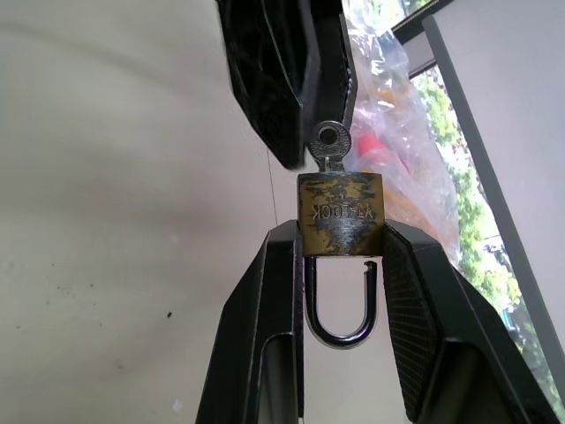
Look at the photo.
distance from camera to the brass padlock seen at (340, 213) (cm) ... 9.8
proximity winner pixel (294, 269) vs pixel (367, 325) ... pixel (294, 269)
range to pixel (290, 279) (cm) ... 6.8
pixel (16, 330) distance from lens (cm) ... 14.7
